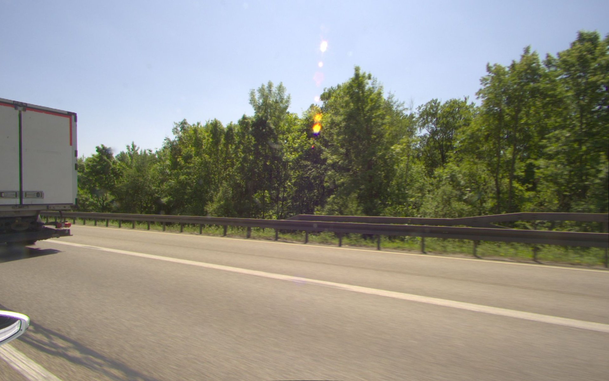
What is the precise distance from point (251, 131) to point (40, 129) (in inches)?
581

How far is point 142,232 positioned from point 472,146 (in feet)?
57.0

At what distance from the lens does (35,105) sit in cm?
810

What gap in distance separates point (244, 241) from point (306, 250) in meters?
2.93

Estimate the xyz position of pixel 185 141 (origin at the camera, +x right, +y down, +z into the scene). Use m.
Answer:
(-11.64, -5.15, 30.29)

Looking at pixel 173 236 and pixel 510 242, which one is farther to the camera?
pixel 173 236

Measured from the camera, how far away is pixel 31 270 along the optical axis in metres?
6.53

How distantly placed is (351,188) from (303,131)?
12688 millimetres

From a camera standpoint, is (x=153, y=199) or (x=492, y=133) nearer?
(x=492, y=133)

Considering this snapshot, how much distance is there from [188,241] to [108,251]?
2.59 meters

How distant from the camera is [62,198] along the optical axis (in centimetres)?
861

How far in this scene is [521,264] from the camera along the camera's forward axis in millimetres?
7080

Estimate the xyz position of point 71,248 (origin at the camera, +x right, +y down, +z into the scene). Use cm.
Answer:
(-705, 150, 941)

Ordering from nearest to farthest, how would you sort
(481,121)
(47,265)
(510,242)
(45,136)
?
(47,265) → (510,242) → (45,136) → (481,121)

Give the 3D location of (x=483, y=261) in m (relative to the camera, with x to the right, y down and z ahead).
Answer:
(4.30, 1.49, 7.48)

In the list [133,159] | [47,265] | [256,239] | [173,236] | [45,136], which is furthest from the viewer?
[133,159]

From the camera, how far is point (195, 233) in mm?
14115

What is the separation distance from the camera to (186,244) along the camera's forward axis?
1014 cm

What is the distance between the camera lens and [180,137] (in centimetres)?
3291

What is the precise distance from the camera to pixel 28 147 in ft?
26.3

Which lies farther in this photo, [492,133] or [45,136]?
[492,133]

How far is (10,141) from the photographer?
303 inches

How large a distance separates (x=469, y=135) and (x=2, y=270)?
20.2 m
